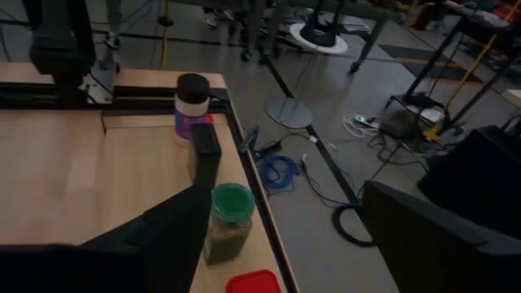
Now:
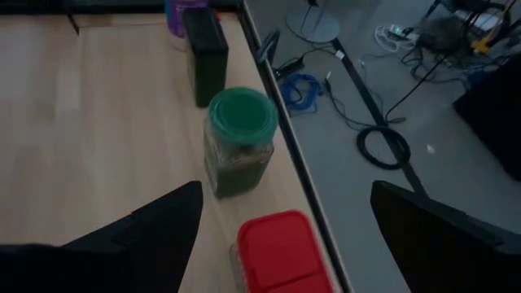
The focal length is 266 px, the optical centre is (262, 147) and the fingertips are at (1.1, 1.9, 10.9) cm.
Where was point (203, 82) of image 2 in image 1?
[202, 175]
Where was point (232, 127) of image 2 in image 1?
[225, 210]
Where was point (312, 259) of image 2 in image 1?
out of view
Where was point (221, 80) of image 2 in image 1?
[213, 174]
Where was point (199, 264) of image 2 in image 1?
out of view
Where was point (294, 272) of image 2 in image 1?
out of view
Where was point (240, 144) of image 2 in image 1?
[229, 222]
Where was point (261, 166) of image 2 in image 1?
[243, 238]
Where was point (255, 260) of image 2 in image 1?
out of view
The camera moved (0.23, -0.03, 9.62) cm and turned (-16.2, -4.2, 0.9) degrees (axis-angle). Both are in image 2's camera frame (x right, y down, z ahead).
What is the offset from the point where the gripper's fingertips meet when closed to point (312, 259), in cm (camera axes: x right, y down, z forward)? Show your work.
In image 1: out of view, so can't triangulate
Estimated depth ≈ 15.9 cm
Right of the camera = (x - centre x) · depth / focal length = (312 - 262) · 15.9 / 266 = 3.0 cm
Down from the camera = (y - centre y) · depth / focal length = (259 - 147) · 15.9 / 266 = 6.7 cm
Offset = (right, down, depth) - fingertips = (3.0, 6.7, 15.9) - (1.1, 1.9, 10.9) = (1.9, 4.8, 5.0) cm
If I closed now, would that point be between the fingertips? no
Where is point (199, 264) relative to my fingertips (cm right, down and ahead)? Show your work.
In image 1: out of view, so can't triangulate
Estimated depth ≈ 22.4 cm
Right of the camera = (x - centre x) · depth / focal length = (199 - 262) · 22.4 / 266 = -5.3 cm
Down from the camera = (y - centre y) · depth / focal length = (264 - 147) · 22.4 / 266 = 9.9 cm
Offset = (right, down, depth) - fingertips = (-5.3, 9.9, 22.4) - (1.1, 1.9, 10.9) = (-6.4, 8.0, 11.5) cm
If I closed now, would that point be between the fingertips? no
